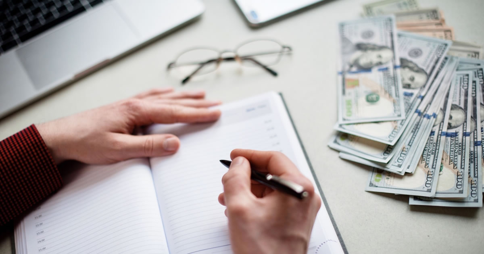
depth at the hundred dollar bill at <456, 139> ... 40 centimeters
